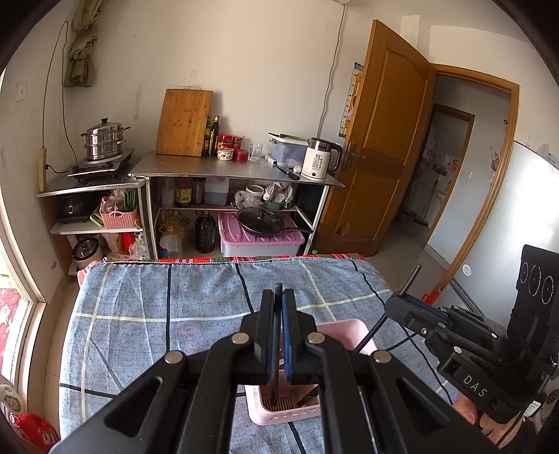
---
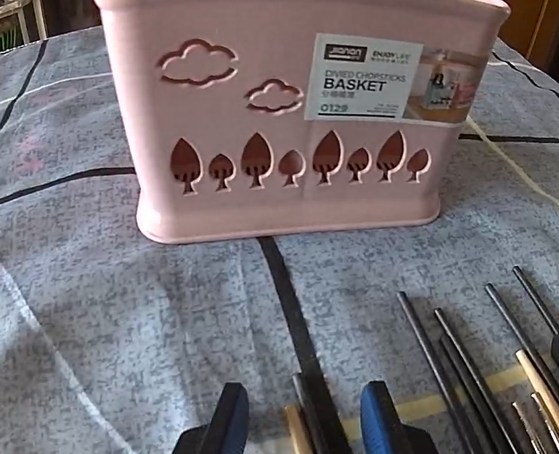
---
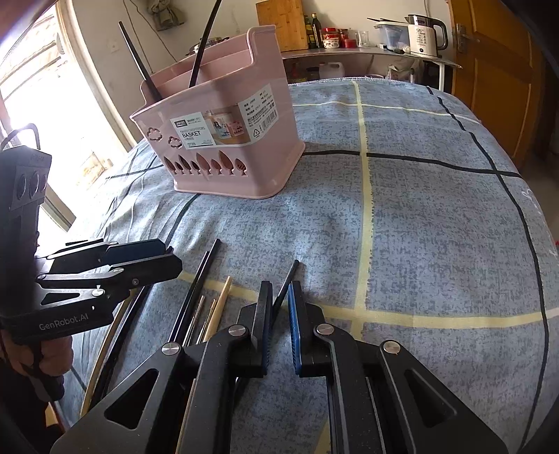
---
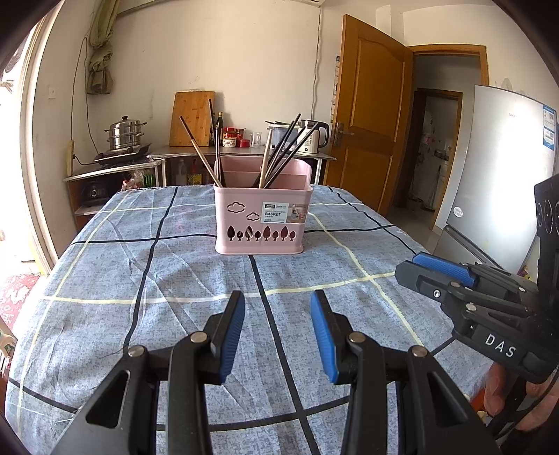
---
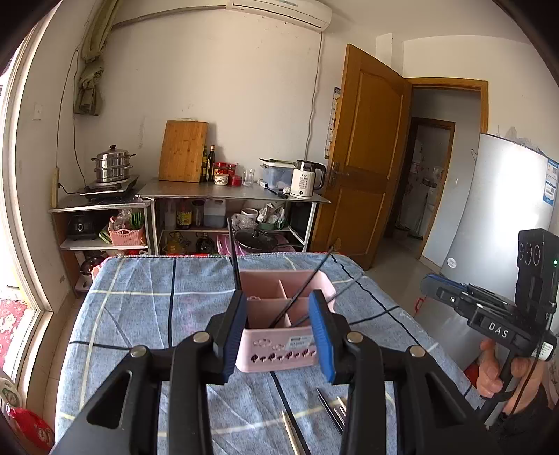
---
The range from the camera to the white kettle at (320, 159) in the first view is 111.4cm.
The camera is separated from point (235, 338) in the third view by 7.3cm.
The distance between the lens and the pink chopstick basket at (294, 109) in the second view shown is 14.5cm.
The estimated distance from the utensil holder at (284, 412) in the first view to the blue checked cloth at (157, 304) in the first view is 30.9cm.
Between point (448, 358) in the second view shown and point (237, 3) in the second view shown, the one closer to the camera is point (237, 3) in the second view shown.
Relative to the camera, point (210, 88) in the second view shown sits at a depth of 13.4cm.
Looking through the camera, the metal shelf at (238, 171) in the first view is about 109.3cm away.
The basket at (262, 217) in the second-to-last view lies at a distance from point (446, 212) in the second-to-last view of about 295.8cm.
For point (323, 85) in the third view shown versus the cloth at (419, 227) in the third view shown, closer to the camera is the cloth at (419, 227) in the third view shown.
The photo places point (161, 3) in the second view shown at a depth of 10.8cm.
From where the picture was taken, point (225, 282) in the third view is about 14.2cm away.
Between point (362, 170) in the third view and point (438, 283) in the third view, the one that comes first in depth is point (438, 283) in the third view.
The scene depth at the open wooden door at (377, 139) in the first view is 125.1cm.
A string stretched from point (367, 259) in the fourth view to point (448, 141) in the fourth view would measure 393.6cm.
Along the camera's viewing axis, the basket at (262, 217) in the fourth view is 31.9cm out.
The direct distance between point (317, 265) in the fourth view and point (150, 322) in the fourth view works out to 25.1cm.
